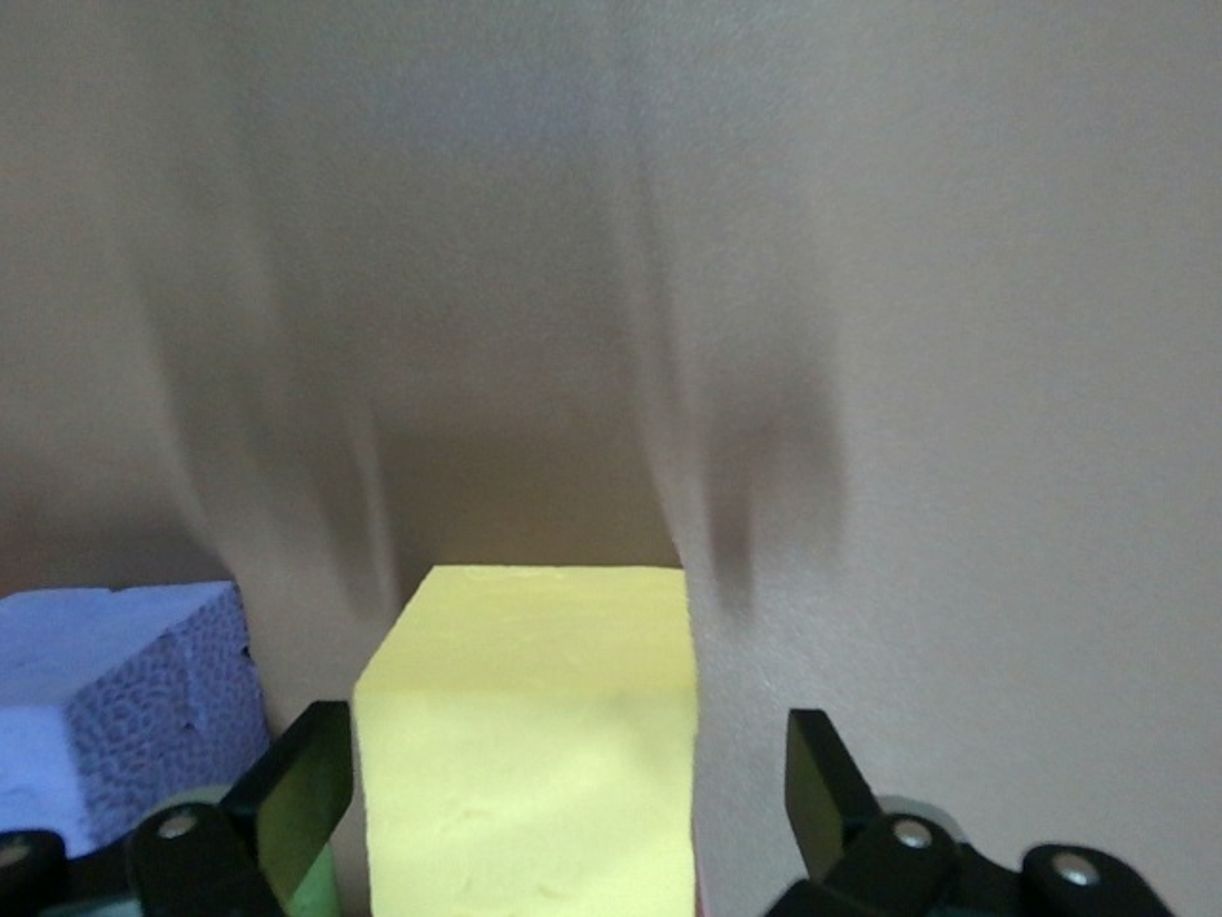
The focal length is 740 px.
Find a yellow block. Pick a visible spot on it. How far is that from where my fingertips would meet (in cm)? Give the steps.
Where the fingertips would meet: pixel (570, 746), depth ≈ 16.4 cm
Yellow block: pixel (527, 746), depth ≈ 12.5 cm
Forward = object depth − fingertip depth = 12.5 − 16.4 = -3.9 cm
Right of the fingertips ≈ -0.5 cm
Down from the fingertips ≈ -1.5 cm
Distance = √(forward² + right² + down²) = √((-3.9)² + (-0.5)² + (-1.5)²) = 4.2 cm
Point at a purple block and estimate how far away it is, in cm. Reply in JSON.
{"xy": [115, 707], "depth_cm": 14.7}
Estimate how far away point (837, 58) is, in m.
0.15
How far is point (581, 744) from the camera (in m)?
0.12
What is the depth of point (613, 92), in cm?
15.7
